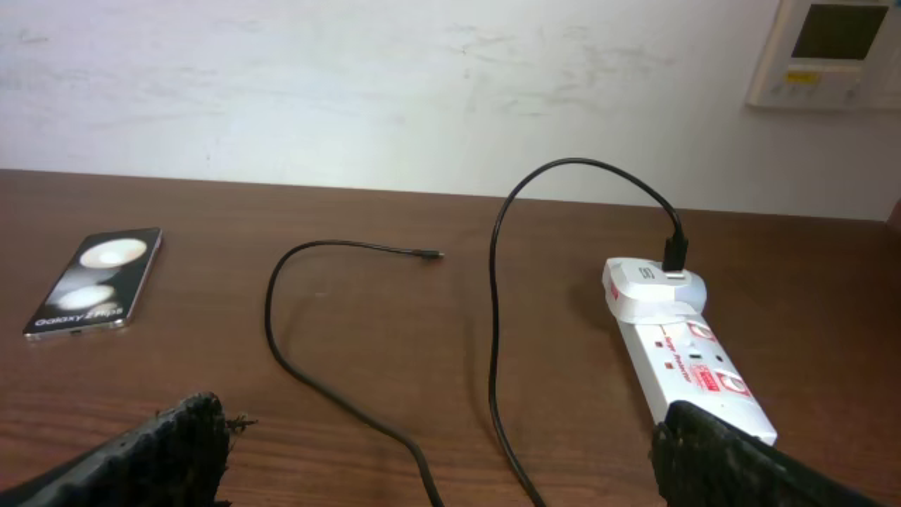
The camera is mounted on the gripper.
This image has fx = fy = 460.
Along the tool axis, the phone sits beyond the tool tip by 26 centimetres.
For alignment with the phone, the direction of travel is left.
